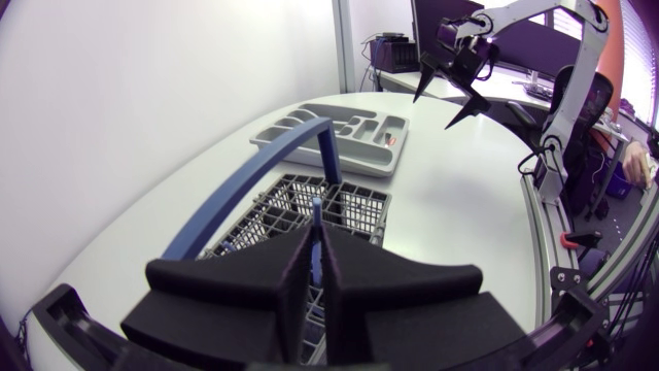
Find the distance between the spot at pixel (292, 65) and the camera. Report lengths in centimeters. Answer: The spot at pixel (292, 65) sits about 100.8cm away.
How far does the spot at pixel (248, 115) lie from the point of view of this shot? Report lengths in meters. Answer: The camera is 0.852m from the spot at pixel (248, 115).
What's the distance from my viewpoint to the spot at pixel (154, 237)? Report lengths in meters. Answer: About 0.387m.
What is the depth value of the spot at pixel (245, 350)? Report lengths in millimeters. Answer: The camera is 27mm from the spot at pixel (245, 350).
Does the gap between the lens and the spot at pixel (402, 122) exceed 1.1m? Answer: nope
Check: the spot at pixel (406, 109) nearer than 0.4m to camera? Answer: nope
